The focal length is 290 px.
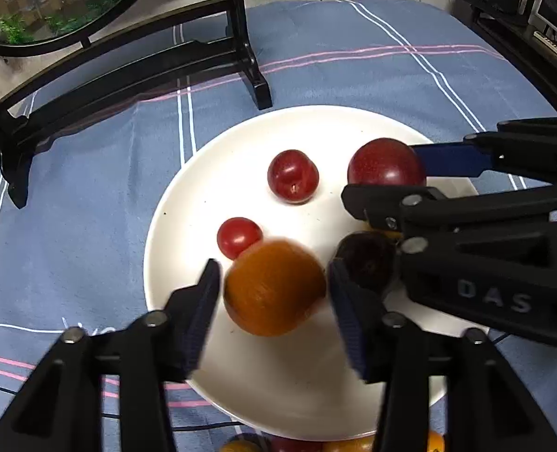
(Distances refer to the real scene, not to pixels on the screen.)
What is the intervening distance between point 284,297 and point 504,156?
12.0 cm

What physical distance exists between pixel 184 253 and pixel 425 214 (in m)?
0.169

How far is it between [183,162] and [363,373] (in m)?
0.250

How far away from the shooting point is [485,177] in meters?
0.225

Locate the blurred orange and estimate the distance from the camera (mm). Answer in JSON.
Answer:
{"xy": [274, 288], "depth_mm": 106}

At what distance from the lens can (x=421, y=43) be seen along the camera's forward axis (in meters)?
0.316

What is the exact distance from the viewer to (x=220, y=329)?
186mm

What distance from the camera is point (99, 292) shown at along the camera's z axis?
0.666 feet

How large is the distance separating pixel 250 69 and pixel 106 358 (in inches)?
11.81

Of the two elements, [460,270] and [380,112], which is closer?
[460,270]

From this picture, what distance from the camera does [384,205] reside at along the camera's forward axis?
0.350ft

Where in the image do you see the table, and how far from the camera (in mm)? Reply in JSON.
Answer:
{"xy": [63, 222], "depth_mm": 236}

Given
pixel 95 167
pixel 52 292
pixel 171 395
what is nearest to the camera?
pixel 171 395

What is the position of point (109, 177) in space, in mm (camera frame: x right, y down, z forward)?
(-174, -46, 256)

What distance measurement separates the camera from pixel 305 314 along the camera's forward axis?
0.112 metres

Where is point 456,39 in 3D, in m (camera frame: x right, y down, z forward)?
(0.298, -0.293, 0.327)

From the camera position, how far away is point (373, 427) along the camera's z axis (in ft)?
0.423

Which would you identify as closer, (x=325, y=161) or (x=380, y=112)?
(x=325, y=161)

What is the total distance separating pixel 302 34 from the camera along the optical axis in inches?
13.37
